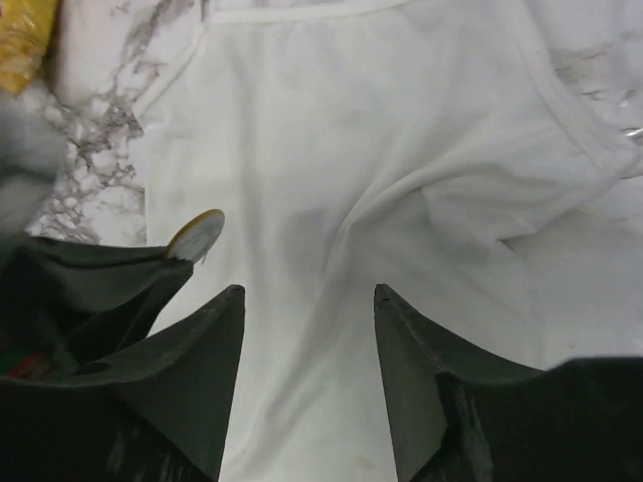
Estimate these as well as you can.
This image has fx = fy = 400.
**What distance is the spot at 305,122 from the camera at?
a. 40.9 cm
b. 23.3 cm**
b

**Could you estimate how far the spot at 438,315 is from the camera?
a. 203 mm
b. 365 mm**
a

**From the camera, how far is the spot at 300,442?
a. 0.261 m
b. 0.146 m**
a

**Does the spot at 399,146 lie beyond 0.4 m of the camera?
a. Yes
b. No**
b

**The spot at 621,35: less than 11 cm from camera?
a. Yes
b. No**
b

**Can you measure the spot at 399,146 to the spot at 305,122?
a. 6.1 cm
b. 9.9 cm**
a

